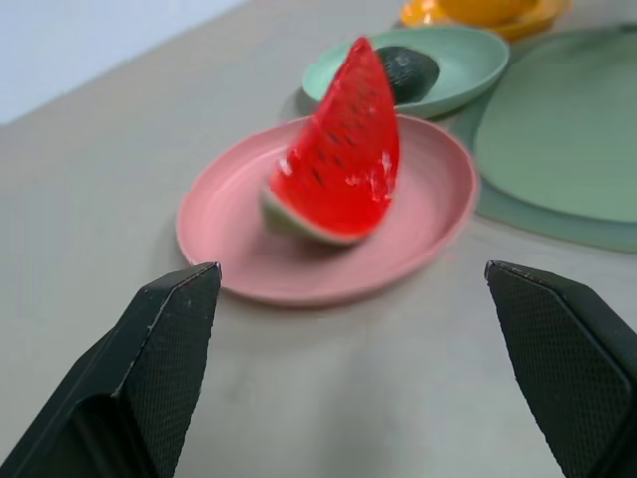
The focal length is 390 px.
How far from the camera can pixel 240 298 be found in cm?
21.8

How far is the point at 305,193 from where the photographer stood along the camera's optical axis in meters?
0.191

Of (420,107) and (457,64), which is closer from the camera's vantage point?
(420,107)

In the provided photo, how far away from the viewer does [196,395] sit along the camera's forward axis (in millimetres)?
86

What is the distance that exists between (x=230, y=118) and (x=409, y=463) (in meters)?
0.341

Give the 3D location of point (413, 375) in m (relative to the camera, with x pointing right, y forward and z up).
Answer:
(0.041, 0.171, -0.059)

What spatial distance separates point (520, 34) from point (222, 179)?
1.131 feet

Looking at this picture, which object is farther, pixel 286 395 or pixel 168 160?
pixel 168 160

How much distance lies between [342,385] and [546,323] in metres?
0.114

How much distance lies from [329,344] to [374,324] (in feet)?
0.079

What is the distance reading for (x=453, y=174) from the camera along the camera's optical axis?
24.8 centimetres

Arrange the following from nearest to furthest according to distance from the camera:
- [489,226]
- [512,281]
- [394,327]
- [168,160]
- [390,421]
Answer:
1. [512,281]
2. [390,421]
3. [394,327]
4. [489,226]
5. [168,160]

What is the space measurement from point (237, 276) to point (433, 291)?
0.107 m

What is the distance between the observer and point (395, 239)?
0.745 ft

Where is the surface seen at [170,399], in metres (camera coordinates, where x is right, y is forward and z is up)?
(-0.027, 0.071, -0.029)

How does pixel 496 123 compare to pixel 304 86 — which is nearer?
pixel 496 123

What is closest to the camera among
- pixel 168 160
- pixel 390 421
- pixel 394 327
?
pixel 390 421

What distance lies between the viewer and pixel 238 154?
309 millimetres

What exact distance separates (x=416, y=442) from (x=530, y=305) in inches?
3.71

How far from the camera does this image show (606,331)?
64 millimetres

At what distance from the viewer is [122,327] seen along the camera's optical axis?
67 millimetres

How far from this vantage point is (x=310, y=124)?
0.211 m

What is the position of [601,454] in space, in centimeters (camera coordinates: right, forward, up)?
(4.5, 6.2, -3.4)
